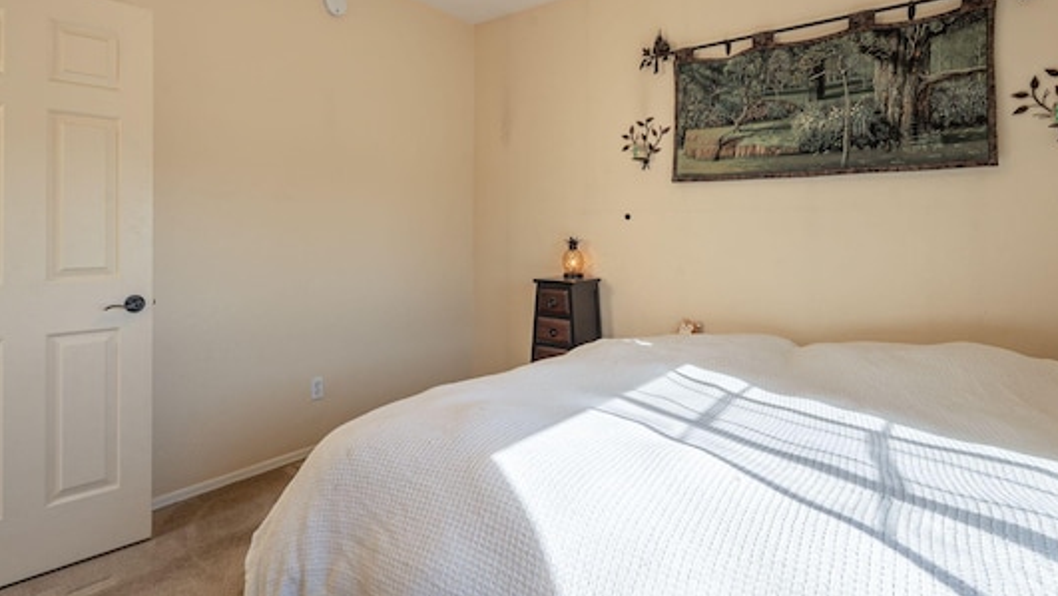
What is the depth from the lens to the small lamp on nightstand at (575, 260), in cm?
314.6
